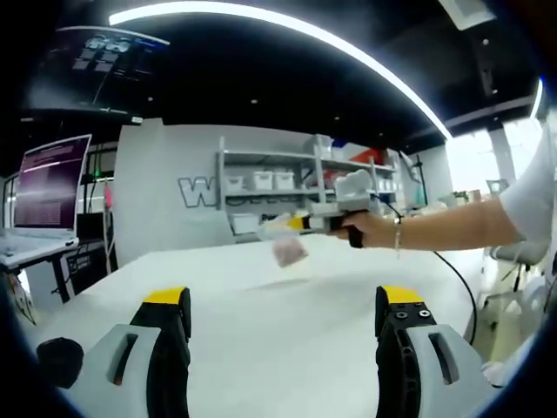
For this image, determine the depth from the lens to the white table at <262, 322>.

0.8 feet

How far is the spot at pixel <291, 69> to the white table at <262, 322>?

9.3 feet

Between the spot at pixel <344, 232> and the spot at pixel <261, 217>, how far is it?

9.6 feet

